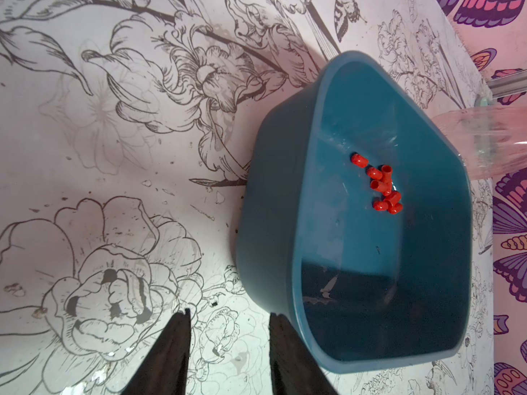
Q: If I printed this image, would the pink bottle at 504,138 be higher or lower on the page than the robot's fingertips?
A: higher
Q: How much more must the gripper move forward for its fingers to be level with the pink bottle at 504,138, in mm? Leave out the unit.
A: 200
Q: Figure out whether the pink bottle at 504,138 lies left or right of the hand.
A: right
